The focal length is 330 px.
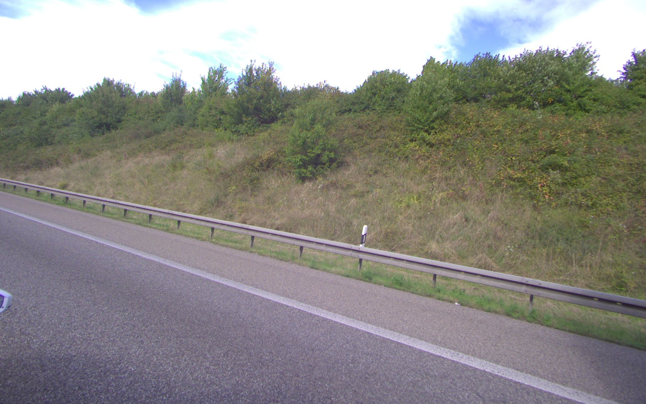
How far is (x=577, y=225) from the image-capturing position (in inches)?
444

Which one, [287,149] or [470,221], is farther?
[287,149]

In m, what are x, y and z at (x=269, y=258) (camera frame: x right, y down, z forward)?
(-1.55, 1.28, 9.35)

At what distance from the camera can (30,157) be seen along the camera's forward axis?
1252 inches

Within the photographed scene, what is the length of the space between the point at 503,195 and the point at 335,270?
915cm

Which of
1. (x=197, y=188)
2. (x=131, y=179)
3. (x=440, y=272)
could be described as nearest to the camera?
(x=440, y=272)

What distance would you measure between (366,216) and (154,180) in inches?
649

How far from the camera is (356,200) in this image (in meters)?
15.5

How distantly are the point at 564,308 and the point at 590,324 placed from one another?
2001 mm

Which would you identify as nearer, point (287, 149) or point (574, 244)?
point (574, 244)

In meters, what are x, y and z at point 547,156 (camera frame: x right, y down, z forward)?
(10.11, -2.39, 15.03)

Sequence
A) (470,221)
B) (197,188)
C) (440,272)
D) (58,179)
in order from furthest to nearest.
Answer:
(58,179) → (197,188) → (470,221) → (440,272)

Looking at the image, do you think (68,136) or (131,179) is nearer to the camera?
(131,179)

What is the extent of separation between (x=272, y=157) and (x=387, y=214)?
9882 millimetres

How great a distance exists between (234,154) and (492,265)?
2082 centimetres

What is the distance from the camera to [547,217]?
1230 cm

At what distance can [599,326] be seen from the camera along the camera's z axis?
24.5ft

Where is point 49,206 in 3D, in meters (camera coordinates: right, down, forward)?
(-12.98, -0.21, 15.68)

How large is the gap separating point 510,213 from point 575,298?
682cm

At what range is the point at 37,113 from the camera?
5398 cm

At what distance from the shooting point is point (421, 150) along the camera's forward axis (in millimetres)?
18207

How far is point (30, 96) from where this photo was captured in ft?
201

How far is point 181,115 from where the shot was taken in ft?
121
